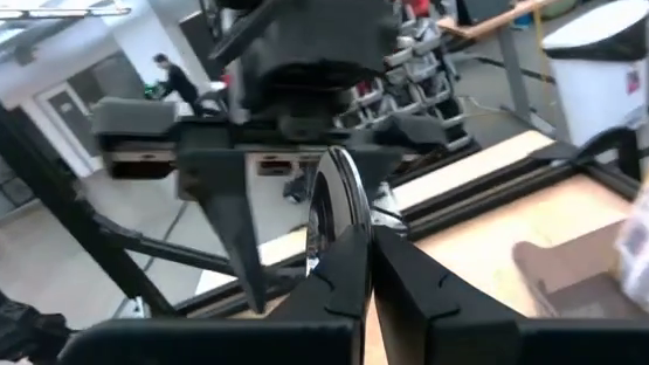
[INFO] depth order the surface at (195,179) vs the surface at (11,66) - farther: The surface at (11,66).
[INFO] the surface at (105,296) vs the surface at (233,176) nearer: The surface at (233,176).
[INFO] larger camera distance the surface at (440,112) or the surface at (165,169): The surface at (440,112).
